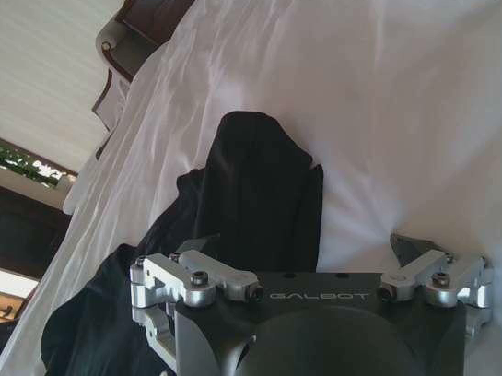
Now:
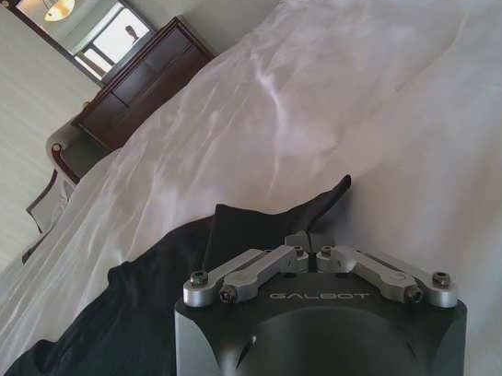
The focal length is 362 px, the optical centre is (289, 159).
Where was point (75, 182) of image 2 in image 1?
[130, 81]
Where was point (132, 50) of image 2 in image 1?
out of view
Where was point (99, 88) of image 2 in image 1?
out of view
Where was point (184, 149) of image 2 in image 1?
[241, 34]
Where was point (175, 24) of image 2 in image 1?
out of view
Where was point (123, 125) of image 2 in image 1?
[167, 18]
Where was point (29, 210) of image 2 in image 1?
[94, 110]
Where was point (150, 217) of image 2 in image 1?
[214, 117]
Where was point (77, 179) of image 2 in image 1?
[131, 77]
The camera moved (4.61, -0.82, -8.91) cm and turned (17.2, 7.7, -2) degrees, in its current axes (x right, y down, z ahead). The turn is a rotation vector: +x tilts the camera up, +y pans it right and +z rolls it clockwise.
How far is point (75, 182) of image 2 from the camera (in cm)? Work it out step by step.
In image 1: (130, 81)
Lens distortion: small
Without the rotation = (130, 81) rotated by (-17.2, -7.7, 2) degrees = (73, 183)
Disparity in x = 73 - 75 = -2 px, too small to triangulate
Depth by eye: about 264.5 cm
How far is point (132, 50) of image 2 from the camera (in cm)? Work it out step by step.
In image 1: out of view, so can't triangulate
Depth by eye: about 304.7 cm
